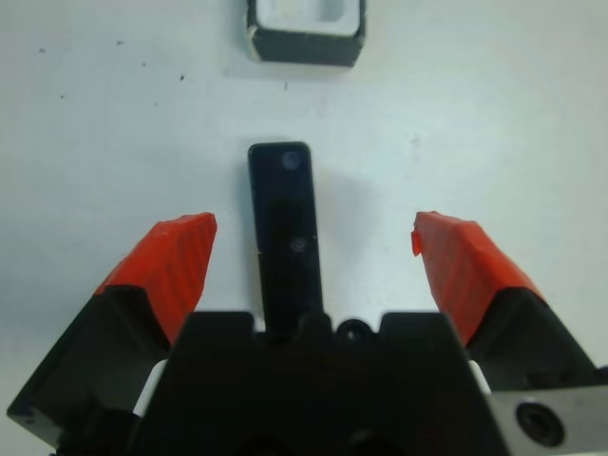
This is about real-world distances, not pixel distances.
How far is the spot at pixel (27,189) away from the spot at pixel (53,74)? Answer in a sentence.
I get 53 millimetres.

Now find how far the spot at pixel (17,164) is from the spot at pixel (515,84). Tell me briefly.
About 239 millimetres, straight-line.

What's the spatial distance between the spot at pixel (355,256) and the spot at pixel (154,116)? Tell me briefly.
Somewhere around 114 millimetres.

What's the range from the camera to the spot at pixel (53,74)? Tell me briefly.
123 millimetres from the camera.

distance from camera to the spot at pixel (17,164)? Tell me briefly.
Depth: 125 millimetres.

